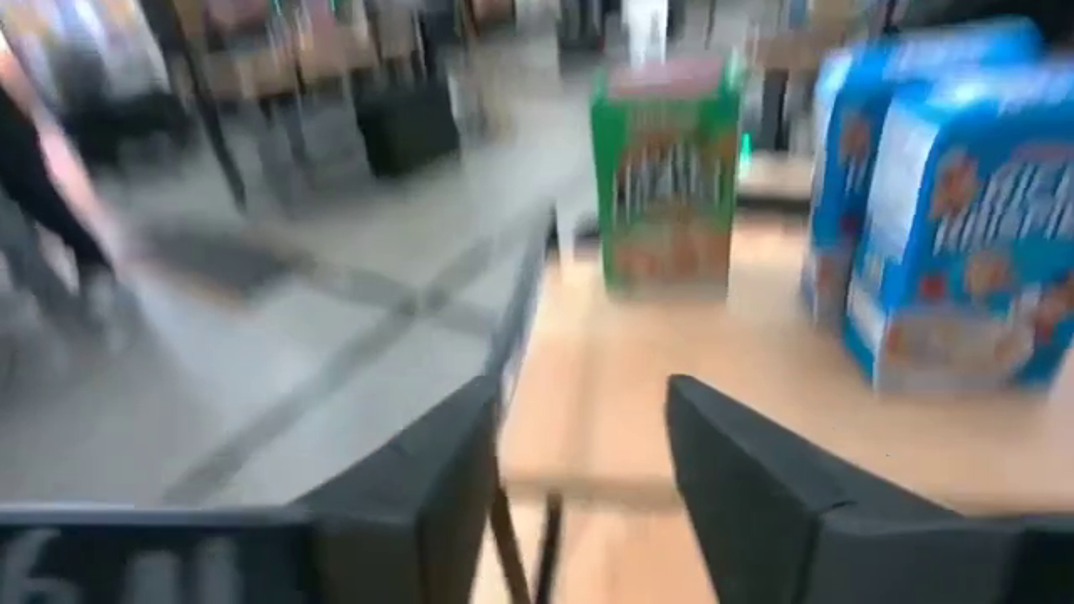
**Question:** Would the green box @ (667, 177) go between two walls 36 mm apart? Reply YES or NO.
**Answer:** NO.

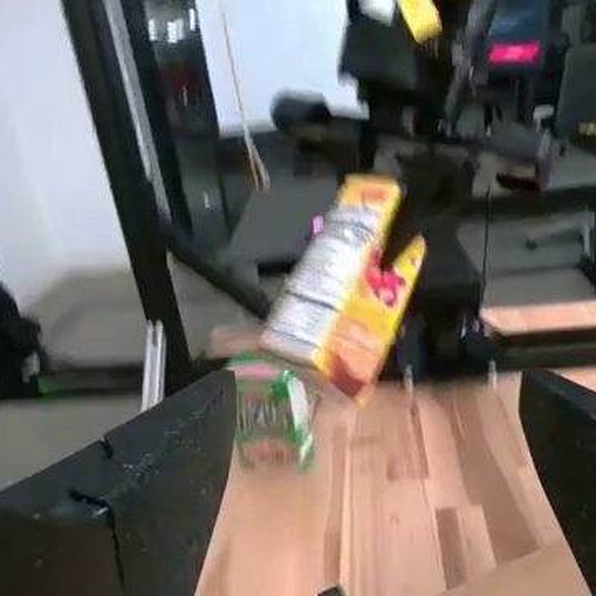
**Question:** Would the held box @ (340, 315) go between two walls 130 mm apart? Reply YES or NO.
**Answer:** YES.

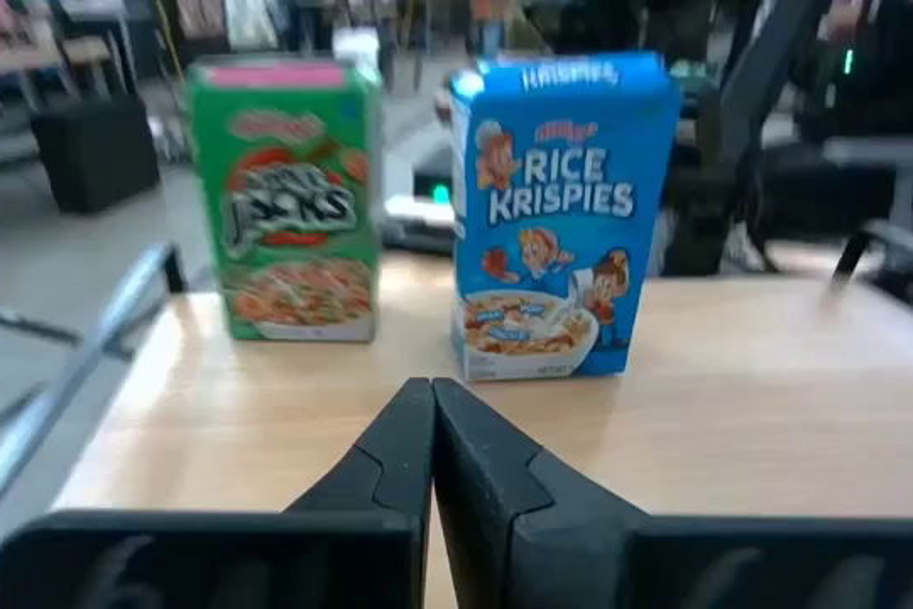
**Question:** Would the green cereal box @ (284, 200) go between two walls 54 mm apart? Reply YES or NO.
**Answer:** NO.

